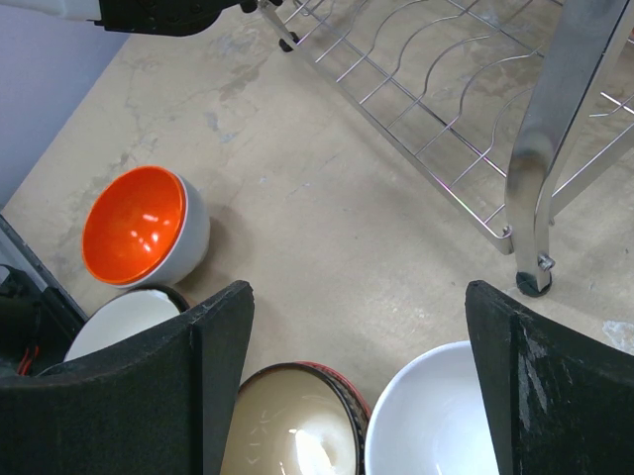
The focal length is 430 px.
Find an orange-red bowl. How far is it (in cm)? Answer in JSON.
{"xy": [135, 218], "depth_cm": 41.5}
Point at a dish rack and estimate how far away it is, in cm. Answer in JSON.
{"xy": [490, 84], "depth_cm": 36.8}
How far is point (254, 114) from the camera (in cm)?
47.4
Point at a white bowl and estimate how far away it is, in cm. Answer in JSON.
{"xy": [430, 439], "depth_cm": 25.3}
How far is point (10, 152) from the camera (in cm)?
63.1
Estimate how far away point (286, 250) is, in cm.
39.2
